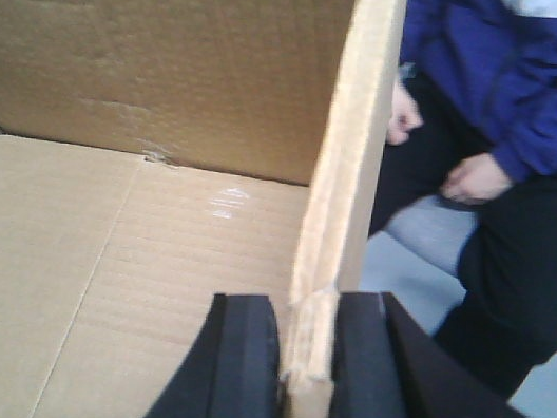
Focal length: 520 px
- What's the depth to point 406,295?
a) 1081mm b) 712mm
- a
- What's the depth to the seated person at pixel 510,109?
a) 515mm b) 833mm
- b
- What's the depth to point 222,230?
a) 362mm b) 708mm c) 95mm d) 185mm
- a
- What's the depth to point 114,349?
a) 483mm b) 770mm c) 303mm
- c
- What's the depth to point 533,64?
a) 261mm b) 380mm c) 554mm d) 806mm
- d
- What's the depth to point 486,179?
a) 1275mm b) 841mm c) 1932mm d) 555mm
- b
